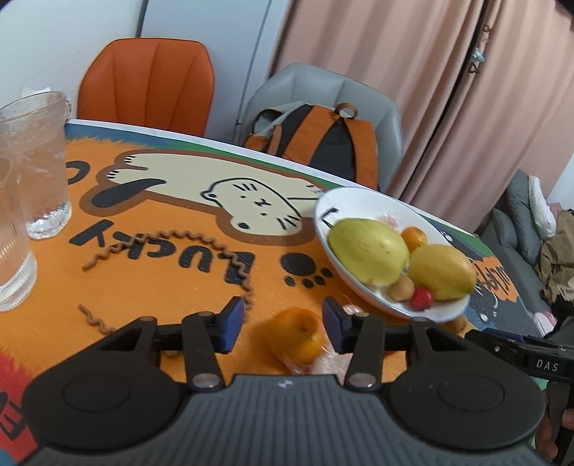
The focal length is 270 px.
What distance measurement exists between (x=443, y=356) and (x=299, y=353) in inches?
4.34

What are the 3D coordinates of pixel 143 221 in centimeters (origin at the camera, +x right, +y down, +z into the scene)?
(-14.2, -1.7, 24.2)

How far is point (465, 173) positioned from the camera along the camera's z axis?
1.431 meters

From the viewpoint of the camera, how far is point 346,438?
0.041 metres

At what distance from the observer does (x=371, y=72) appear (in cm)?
115.8

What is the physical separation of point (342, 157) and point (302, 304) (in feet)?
1.682

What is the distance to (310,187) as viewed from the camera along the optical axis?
0.391 metres

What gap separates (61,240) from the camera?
0.188 metres

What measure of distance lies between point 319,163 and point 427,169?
1.165 meters

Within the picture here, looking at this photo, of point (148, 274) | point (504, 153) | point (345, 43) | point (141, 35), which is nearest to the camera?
point (148, 274)

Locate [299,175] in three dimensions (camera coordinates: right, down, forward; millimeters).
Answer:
(24, -97, 408)

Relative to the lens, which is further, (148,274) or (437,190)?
(437,190)

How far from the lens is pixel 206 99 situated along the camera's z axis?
77.5 centimetres

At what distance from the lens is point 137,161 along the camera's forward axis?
1.044 feet

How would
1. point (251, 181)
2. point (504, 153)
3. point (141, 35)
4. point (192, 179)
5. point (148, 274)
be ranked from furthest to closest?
point (504, 153) → point (141, 35) → point (251, 181) → point (192, 179) → point (148, 274)

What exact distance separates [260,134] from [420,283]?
55.0cm

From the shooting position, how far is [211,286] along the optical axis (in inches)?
8.36

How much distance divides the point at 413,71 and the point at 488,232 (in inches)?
51.83

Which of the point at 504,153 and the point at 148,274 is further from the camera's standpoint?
the point at 504,153

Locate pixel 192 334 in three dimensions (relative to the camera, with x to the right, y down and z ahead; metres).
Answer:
(-0.031, 0.033, 0.083)

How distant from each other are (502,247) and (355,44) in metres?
1.633

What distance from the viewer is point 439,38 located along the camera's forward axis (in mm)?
955

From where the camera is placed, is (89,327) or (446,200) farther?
(446,200)
